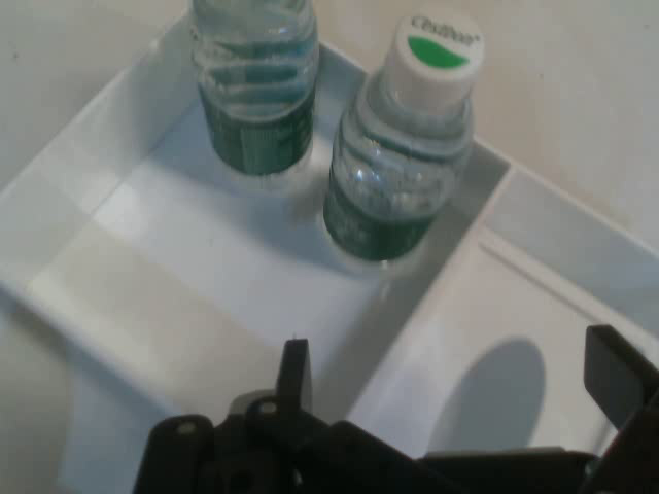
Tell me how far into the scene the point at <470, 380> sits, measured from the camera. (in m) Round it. 0.29 meters
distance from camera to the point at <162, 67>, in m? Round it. 0.35 meters
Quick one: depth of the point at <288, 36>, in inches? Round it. 11 inches
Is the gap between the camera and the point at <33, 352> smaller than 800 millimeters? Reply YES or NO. YES
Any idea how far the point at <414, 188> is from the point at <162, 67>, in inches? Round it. 7 inches
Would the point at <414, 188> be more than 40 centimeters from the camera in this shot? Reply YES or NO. NO
